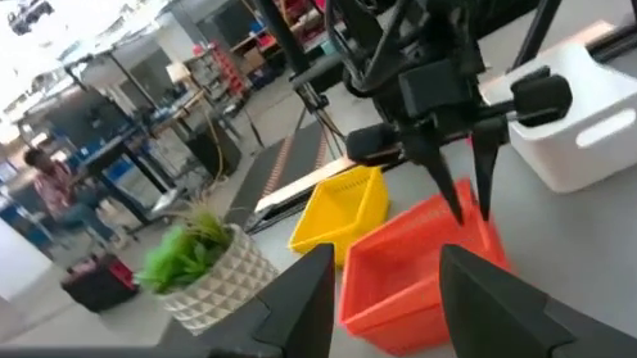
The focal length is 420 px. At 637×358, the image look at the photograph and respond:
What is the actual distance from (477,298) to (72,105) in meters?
4.17

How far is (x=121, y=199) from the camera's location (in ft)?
12.55

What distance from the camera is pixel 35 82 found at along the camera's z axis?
14.797 ft

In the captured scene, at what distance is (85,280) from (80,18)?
9.413 feet

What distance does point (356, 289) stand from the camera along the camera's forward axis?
40.7cm

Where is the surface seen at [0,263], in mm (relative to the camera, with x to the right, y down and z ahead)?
(-3275, 879, 4500)

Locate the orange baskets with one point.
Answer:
(411,276)

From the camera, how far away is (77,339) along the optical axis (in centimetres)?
316.0

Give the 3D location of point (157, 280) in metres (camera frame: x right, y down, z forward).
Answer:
(-0.189, 0.120, 0.502)

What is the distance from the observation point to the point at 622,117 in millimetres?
374

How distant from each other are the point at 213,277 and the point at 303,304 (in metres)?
0.44

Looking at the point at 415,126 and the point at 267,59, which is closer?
the point at 415,126

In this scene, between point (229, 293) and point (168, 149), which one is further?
point (168, 149)

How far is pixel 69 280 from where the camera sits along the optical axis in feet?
10.50

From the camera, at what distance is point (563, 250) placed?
0.37m

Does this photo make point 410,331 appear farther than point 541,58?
No

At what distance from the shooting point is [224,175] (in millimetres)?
4040

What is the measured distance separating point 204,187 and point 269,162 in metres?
0.70
